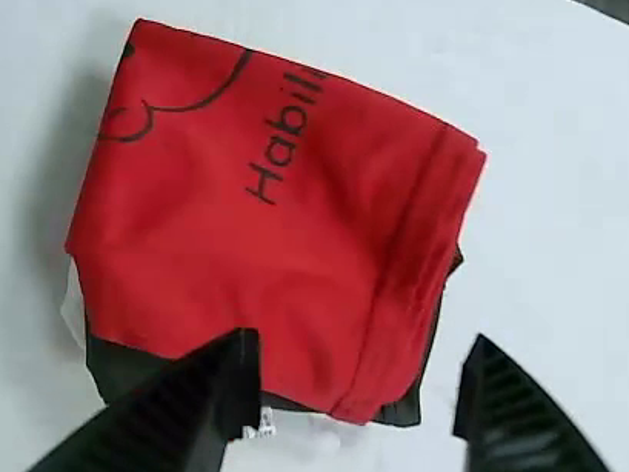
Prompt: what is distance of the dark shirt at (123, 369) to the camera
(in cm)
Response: 27.4

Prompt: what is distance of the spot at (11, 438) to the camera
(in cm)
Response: 29.5

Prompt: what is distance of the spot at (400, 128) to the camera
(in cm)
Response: 31.0

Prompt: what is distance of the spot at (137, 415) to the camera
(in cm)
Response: 10.5

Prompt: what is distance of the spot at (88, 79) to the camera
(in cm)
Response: 33.7

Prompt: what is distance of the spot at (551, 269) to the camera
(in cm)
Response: 41.3

